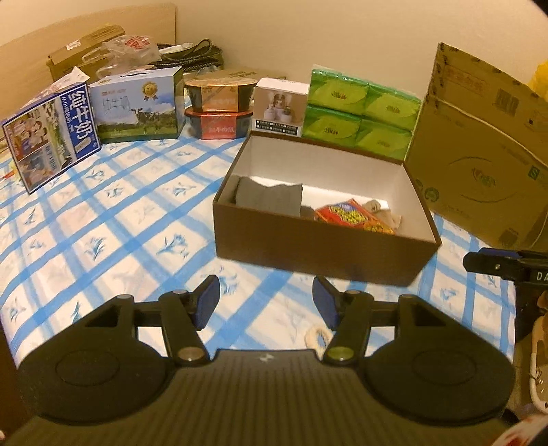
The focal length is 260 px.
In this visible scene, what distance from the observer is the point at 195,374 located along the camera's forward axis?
0.051 metres

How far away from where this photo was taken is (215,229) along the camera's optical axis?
36.7 centimetres

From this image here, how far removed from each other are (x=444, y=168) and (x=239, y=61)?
120.5cm

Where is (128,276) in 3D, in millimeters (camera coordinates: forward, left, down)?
(365, 223, 96)

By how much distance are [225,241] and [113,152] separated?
0.518 m

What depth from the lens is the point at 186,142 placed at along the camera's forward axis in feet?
2.276

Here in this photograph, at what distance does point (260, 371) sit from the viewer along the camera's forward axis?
0.054 m

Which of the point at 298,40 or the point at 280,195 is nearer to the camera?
the point at 280,195

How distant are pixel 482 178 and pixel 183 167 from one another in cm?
71.9

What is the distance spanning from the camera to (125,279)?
0.361 metres

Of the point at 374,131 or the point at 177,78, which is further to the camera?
the point at 177,78

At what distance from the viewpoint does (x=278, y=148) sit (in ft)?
1.724

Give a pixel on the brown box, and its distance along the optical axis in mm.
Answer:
[315,245], 354 mm

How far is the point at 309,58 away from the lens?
1.035 metres

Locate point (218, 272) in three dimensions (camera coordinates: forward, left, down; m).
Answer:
(0.393, 0.076, 0.086)

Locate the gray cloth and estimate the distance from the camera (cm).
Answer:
[271,199], 47.7 cm

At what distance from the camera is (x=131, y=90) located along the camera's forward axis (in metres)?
0.587

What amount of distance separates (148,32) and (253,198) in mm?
1515

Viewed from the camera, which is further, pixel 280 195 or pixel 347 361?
pixel 280 195
